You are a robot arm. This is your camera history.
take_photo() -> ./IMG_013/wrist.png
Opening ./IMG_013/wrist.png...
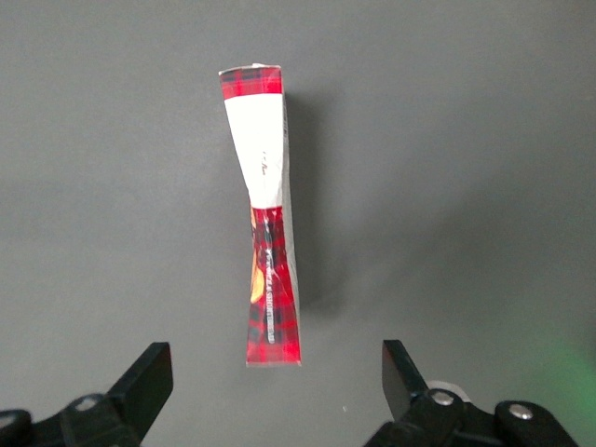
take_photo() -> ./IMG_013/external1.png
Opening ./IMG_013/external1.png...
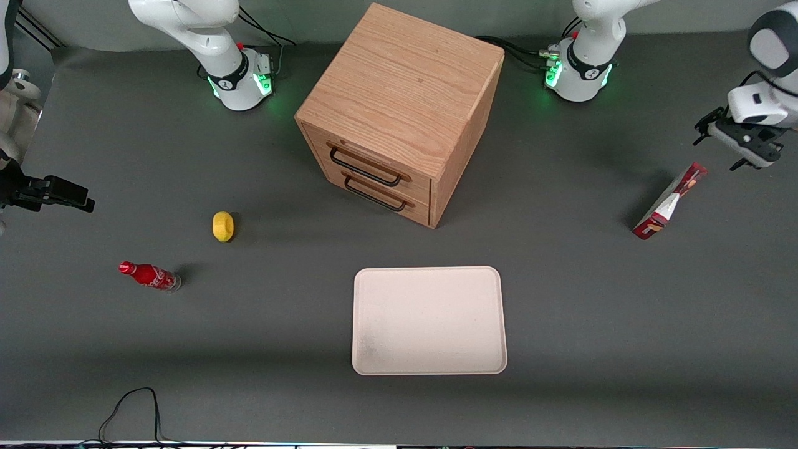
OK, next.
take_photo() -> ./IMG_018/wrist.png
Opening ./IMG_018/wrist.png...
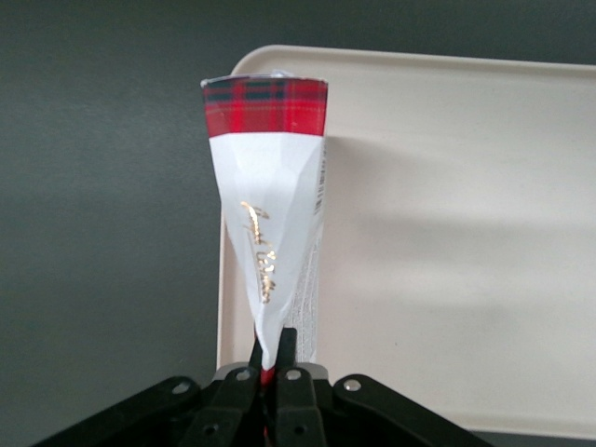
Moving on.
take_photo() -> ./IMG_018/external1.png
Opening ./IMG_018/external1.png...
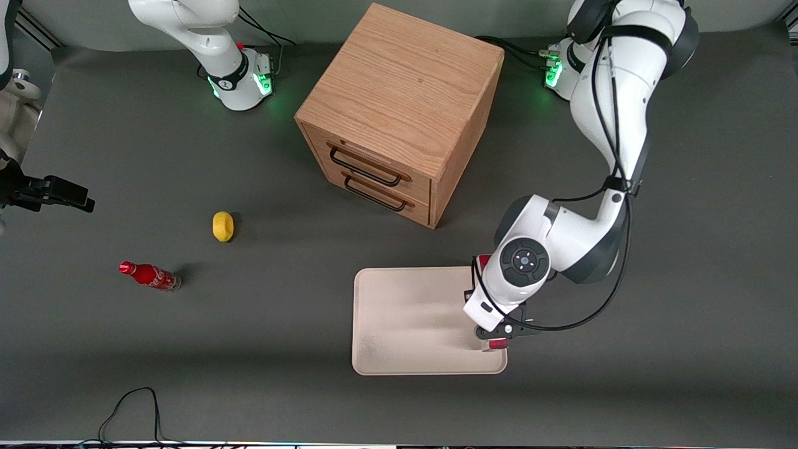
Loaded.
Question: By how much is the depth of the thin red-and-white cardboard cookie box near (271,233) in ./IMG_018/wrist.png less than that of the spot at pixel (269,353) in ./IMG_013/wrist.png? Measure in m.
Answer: 0.138

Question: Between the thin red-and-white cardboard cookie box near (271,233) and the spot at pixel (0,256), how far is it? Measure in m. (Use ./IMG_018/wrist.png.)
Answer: 0.269

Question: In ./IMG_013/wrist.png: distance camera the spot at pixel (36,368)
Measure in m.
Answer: 0.384

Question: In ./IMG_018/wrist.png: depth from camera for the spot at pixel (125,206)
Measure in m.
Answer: 0.267

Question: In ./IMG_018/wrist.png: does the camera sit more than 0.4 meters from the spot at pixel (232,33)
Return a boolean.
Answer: false

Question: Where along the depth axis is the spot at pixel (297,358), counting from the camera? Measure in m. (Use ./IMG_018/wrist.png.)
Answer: 0.151

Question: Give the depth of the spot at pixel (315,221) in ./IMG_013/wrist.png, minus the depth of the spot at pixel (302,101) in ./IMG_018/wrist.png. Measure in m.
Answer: 0.233

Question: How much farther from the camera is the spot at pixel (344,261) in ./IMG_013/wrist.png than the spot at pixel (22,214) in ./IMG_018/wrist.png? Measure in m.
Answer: 0.089

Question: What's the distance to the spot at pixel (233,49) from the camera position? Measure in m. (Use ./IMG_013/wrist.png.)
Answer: 0.323

